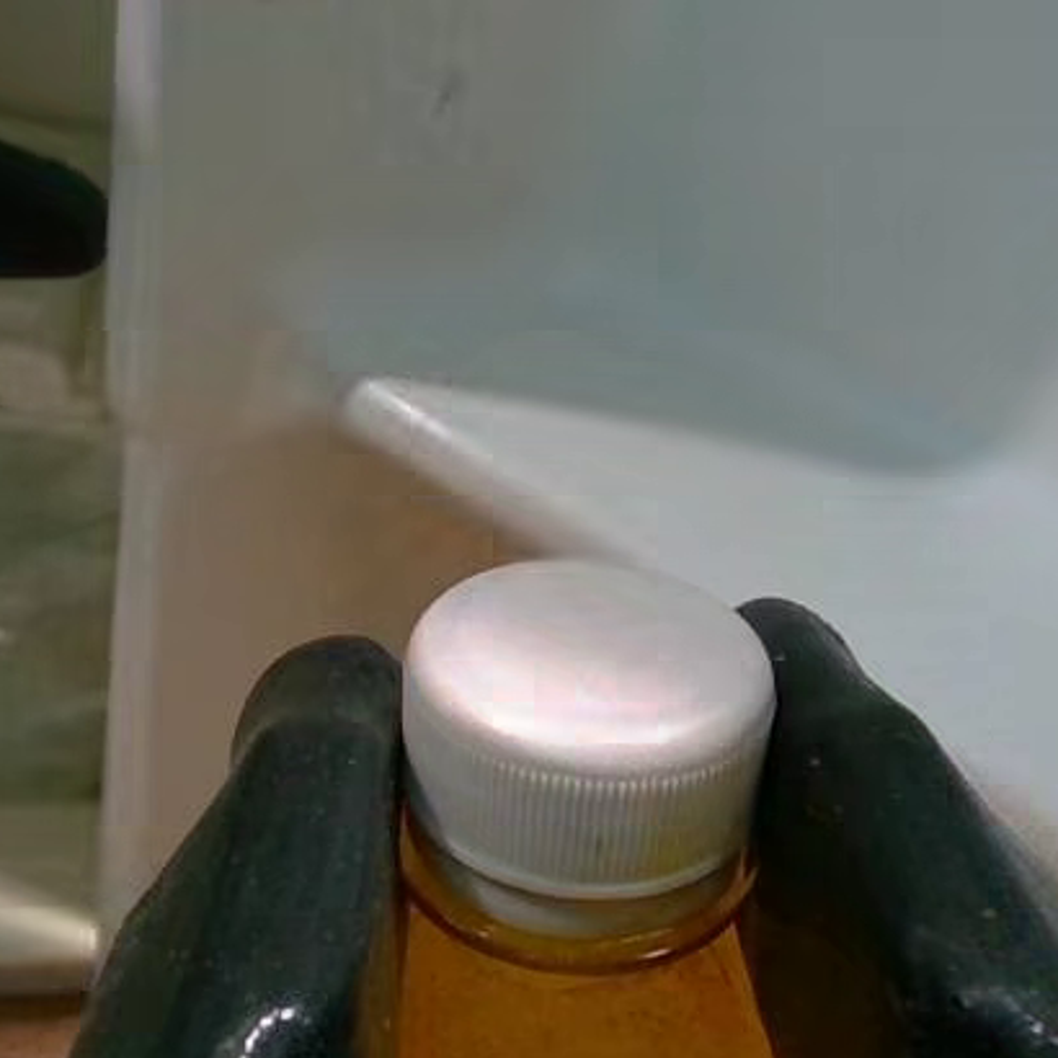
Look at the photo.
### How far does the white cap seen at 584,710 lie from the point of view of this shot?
approximately 7.1 centimeters

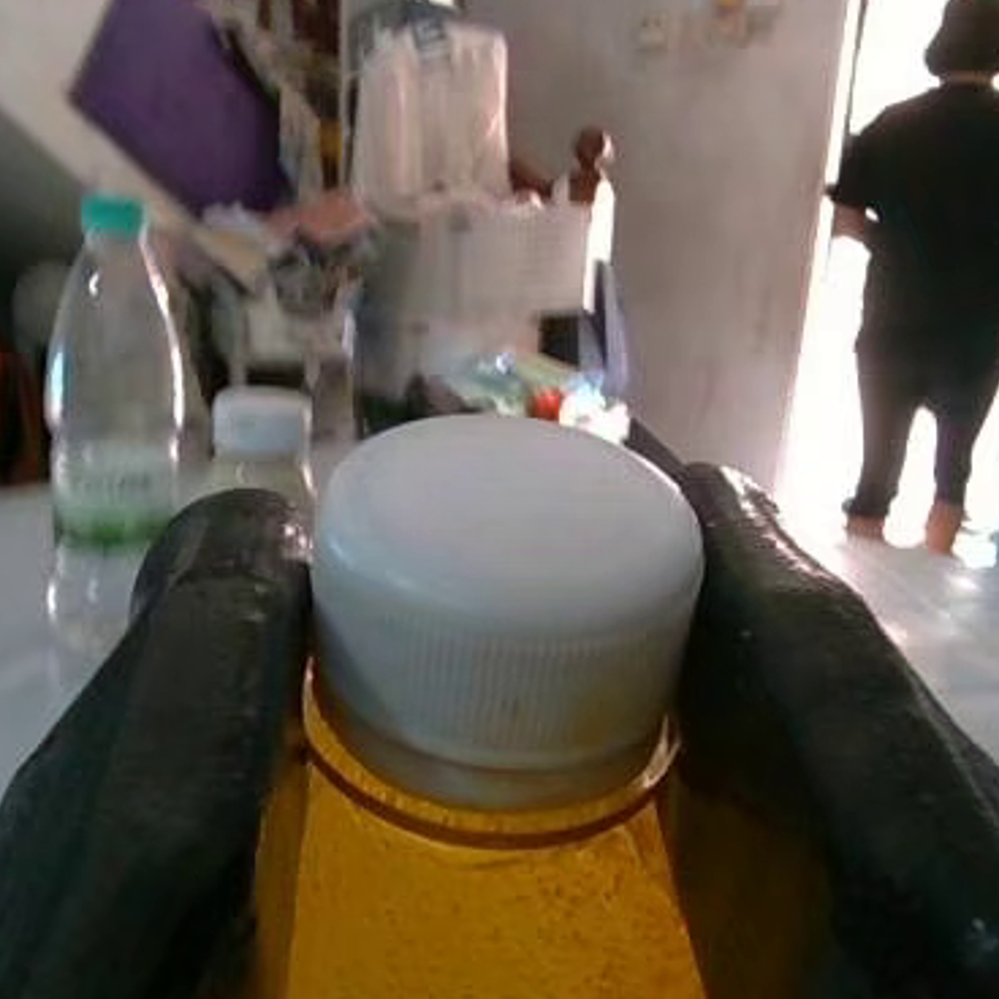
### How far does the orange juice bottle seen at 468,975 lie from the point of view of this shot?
approximately 8.1 centimeters

